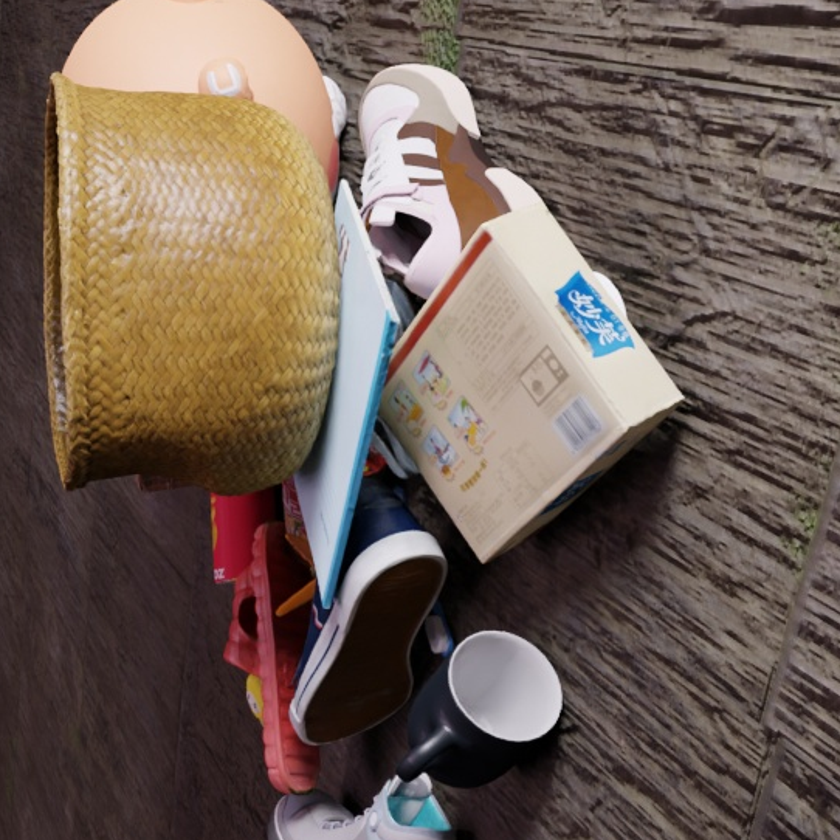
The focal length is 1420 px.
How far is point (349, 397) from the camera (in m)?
1.022
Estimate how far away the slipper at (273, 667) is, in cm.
125.9
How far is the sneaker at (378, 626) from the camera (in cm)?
115.5
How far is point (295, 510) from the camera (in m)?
1.188
